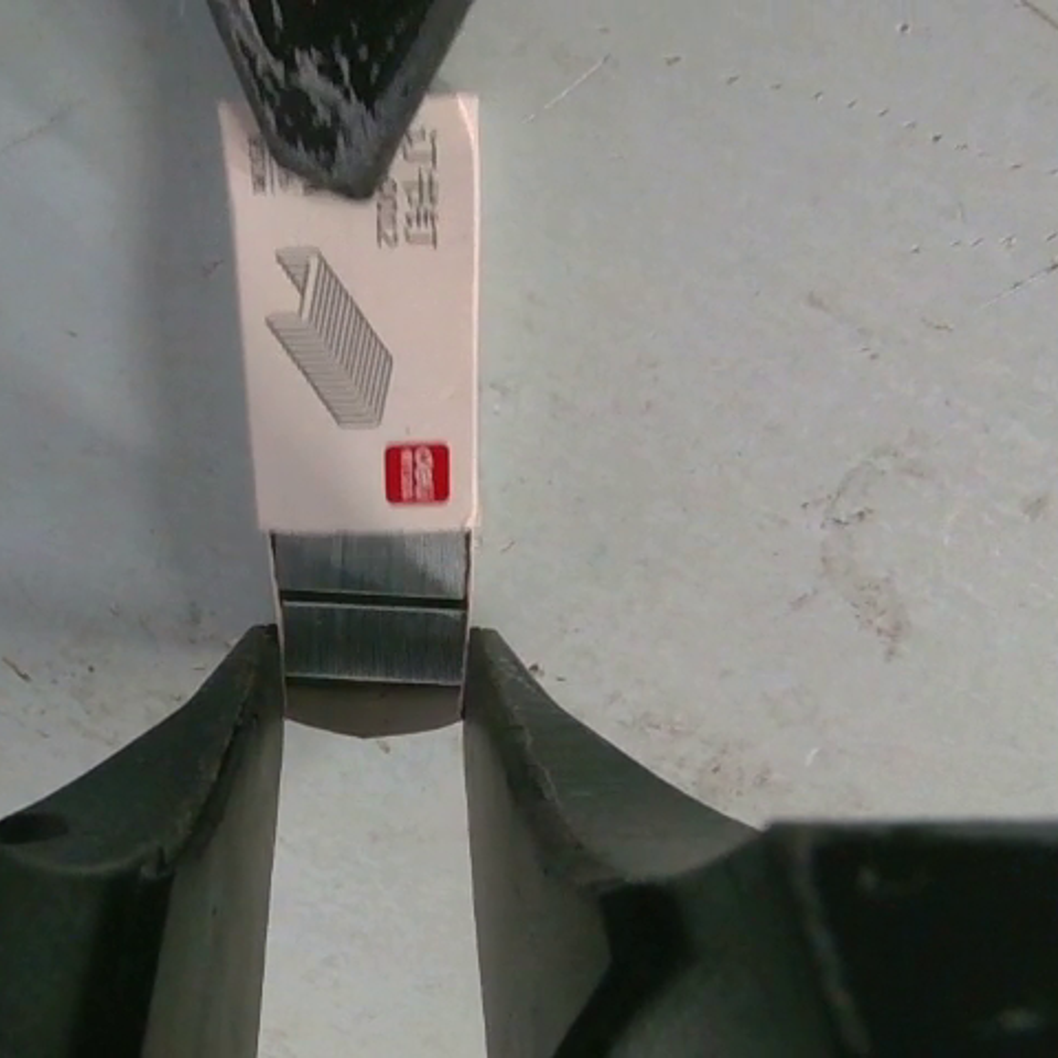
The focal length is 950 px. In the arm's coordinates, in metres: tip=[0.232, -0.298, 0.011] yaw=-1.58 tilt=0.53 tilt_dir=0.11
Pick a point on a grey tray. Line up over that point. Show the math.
Grey tray: at (369, 594)
Going straight down, the gripper lands at: (376, 643)
Error right in the image ≈ 0.000 m
Error up in the image ≈ 0.014 m
Image right, in the arm's axes = (cos(yaw), sin(yaw)) = (cos(-1.58), sin(-1.58)) = (-0.009, -1.000)
Image up, in the arm's axes = (-sin(yaw), cos(yaw)) = (1.000, -0.009)
Move = error right * image right + error up * image up = 0.000 * (-0.009, -1.000) + 0.014 * (1.000, -0.009) = (0.014, 0.000) m
New position = tip + move = (0.232, -0.298) + (0.014, 0.000) = (0.246, -0.298) m
Length of the move = sqrt(0.014^2 + 0.000^2) = 0.014 m
Lined up before moving (within 0.02 m)? 0.014 < 0.02, so yes
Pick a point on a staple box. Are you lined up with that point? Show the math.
Staple box: at (353, 287)
Going straight down, the gripper lands at: (376, 643)
Error right in the image ≈ -0.002 m
Error up in the image ≈ 0.056 m
Image right, in the arm's axes = (cos(yaw), sin(yaw)) = (cos(-1.58), sin(-1.58)) = (-0.009, -1.000)
Image up, in the arm's axes = (-sin(yaw), cos(yaw)) = (1.000, -0.009)
Move = error right * image right + error up * image up = -0.002 * (-0.009, -1.000) + 0.056 * (1.000, -0.009) = (0.056, 0.001) m
New position = tip + move = (0.232, -0.298) + (0.056, 0.001) = (0.288, -0.297) m
Length of the move = sqrt(0.056^2 + 0.001^2) = 0.056 m
Lined up (within 0.02 m)? 0.056 >= 0.02, so no
